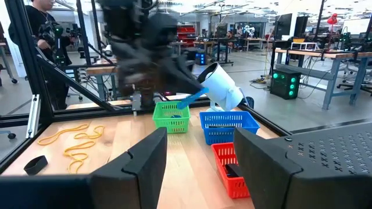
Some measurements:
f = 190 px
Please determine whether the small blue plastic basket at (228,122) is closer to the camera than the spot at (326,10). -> yep
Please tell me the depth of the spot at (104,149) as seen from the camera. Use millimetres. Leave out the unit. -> 512
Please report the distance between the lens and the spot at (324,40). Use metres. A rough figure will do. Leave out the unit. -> 2.94
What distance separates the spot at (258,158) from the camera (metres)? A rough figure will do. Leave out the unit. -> 0.08
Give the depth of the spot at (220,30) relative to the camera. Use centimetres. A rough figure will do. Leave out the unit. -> 496
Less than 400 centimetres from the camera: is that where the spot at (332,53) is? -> yep
